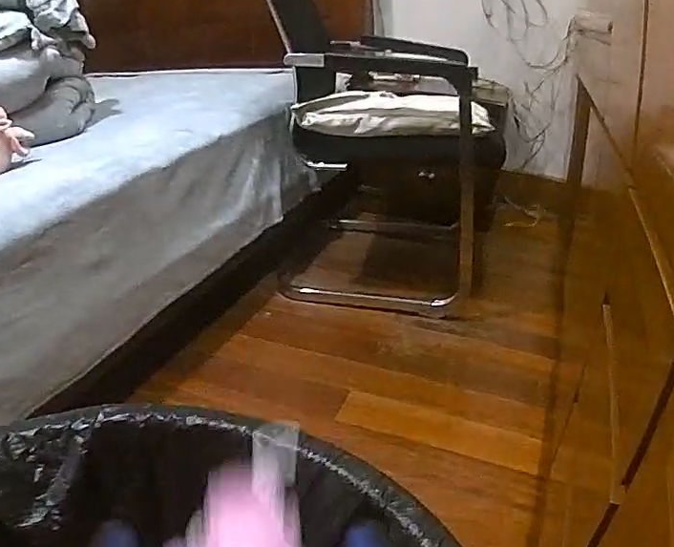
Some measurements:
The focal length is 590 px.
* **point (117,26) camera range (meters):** 2.4
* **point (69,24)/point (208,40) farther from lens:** point (208,40)
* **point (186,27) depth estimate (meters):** 2.3
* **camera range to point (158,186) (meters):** 1.1
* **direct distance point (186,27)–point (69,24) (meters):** 1.0
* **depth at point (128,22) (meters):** 2.3
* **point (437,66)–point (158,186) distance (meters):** 0.6
